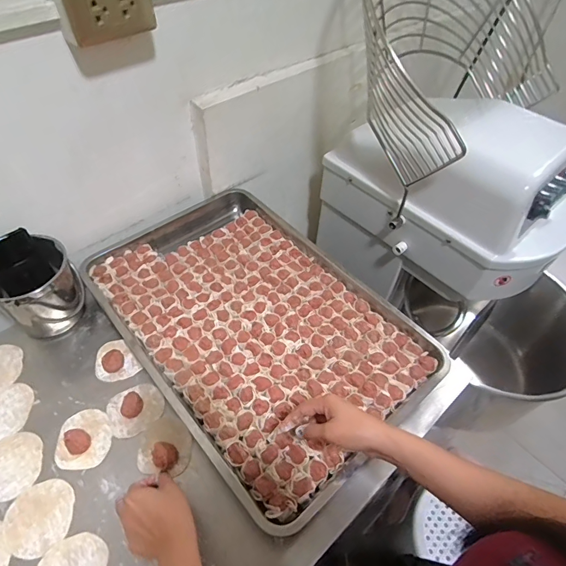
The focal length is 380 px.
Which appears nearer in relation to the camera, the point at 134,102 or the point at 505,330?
the point at 134,102

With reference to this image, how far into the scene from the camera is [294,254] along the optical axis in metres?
0.774

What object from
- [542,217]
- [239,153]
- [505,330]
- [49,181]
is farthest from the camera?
[505,330]

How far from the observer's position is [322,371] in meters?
0.622

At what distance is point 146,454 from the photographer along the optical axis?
0.554m

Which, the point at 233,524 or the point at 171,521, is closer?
the point at 171,521

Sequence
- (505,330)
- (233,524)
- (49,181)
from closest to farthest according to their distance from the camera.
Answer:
(233,524) → (49,181) → (505,330)

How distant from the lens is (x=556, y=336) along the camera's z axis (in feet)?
3.613

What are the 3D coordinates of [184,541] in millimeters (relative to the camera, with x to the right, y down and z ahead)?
(-111, 289, 430)

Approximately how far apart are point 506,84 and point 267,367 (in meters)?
0.835

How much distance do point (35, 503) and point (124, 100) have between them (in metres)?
0.609

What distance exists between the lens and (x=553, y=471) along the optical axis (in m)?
1.317

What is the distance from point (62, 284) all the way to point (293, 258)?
41.0 centimetres

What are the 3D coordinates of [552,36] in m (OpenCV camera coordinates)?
(0.691, -0.632, 0.986)

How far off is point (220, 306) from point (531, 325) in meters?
0.979

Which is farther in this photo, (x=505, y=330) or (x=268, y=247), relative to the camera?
(x=505, y=330)

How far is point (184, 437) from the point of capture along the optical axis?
57.5 centimetres

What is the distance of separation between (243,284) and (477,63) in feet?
2.534

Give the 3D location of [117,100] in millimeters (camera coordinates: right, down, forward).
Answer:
(-269, -296, 624)

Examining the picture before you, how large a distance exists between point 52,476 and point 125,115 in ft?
1.855

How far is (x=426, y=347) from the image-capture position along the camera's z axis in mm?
645

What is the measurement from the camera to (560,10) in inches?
37.93

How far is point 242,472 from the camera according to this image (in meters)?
0.523
